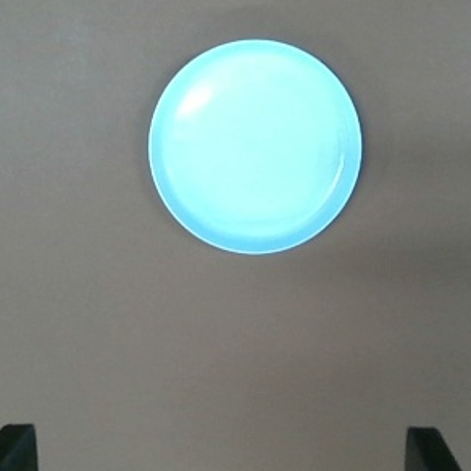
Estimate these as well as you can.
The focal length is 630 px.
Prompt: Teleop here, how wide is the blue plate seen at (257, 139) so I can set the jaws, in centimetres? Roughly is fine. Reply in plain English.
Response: Around 19 cm, I'd say.

